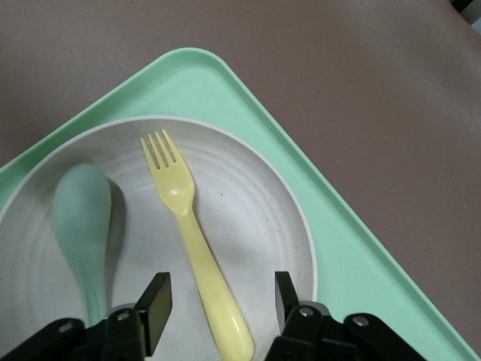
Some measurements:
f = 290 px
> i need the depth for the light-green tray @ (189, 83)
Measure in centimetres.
22.3 cm
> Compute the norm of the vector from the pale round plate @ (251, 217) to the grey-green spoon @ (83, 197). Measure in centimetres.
10.9 cm
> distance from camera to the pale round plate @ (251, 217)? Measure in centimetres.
20.4 cm
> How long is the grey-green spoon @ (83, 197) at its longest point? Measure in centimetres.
8.5 cm
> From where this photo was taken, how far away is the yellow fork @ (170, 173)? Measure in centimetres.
19.8 cm
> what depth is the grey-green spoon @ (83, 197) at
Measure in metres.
0.179 m
